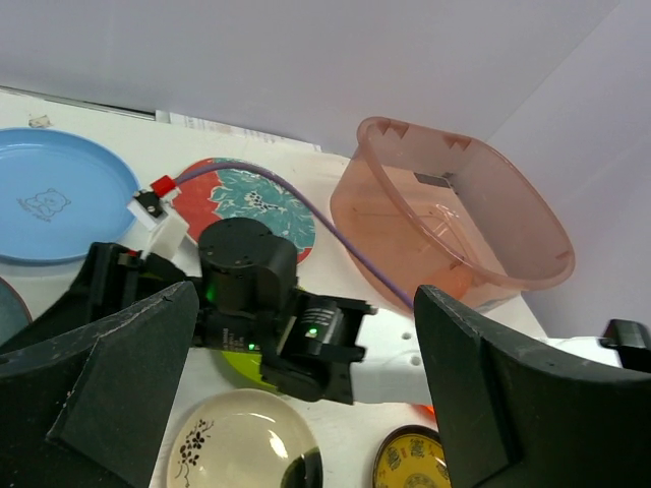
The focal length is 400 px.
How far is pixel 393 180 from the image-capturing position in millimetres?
863

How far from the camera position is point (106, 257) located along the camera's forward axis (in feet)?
1.00

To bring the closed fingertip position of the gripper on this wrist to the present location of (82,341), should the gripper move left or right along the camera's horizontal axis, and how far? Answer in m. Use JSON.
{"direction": "left", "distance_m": 0.048}

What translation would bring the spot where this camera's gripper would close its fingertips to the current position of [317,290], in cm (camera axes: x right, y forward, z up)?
(0.5, 42.1, -4.4)

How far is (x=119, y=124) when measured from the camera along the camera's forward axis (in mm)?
594

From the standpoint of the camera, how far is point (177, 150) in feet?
2.02

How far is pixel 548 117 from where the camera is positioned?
2.758ft

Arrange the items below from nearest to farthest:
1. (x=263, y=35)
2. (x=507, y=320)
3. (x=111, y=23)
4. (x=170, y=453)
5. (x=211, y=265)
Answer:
(x=211, y=265) < (x=170, y=453) < (x=111, y=23) < (x=263, y=35) < (x=507, y=320)

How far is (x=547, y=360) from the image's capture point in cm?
7.7

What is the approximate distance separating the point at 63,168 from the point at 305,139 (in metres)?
0.45

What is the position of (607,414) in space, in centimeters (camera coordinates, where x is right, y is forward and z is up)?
(3.7, 5.0, -2.1)

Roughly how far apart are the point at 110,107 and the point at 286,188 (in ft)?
1.03

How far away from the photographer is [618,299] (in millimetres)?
722

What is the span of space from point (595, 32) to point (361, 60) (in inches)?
18.85

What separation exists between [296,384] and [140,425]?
0.687ft

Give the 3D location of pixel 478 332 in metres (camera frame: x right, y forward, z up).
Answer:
(0.038, 0.094, -0.020)

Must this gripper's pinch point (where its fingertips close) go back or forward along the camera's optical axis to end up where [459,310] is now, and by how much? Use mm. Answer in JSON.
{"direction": "back", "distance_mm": 38}

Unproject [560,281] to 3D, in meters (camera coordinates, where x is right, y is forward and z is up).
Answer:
(0.367, 0.598, -0.050)

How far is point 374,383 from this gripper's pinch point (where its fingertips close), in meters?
0.18

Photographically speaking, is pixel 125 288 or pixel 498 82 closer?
pixel 125 288

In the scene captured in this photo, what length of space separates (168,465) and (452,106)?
0.82 meters

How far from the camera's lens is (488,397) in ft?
0.28

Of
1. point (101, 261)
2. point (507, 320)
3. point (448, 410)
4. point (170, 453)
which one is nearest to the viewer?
point (448, 410)

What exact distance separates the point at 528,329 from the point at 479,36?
1.817ft

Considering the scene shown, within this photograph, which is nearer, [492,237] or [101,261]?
[101,261]

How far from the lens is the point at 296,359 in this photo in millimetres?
308

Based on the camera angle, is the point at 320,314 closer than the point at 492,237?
Yes
